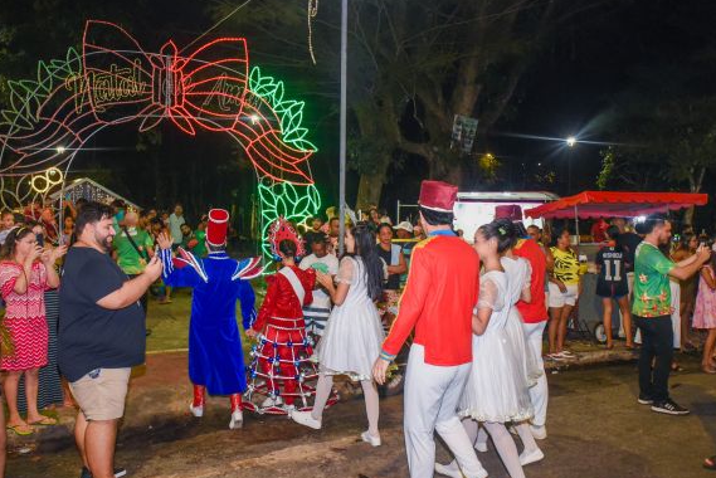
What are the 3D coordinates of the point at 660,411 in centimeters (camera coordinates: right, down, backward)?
(294, 168, -675)

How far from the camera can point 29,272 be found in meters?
6.17

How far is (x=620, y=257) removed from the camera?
9853 mm

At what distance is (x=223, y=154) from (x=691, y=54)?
19456 millimetres

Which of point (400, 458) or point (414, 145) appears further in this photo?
point (414, 145)

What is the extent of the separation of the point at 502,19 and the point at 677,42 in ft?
25.2

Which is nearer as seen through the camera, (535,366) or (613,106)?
(535,366)

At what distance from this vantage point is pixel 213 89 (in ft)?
32.0

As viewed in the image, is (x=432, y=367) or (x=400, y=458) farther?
(x=400, y=458)

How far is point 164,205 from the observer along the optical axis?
3174 cm

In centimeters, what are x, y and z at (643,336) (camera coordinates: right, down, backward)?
(291, 99, -706)

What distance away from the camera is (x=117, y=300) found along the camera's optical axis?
4.44 meters

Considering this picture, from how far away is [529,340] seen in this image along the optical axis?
5919 millimetres

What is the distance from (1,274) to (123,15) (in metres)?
15.4

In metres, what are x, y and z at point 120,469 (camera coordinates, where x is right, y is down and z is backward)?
(-1.80, 1.75, -5.26)

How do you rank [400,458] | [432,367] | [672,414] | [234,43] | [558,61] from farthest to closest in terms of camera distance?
[558,61], [234,43], [672,414], [400,458], [432,367]

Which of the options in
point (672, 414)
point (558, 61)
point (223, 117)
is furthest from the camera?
point (558, 61)

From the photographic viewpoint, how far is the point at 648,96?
2167 centimetres

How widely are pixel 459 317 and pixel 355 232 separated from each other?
211cm

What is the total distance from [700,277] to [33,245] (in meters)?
8.60

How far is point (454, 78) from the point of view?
2057 centimetres

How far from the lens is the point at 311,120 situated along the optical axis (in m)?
25.6

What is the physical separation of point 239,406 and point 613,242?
6.49 m
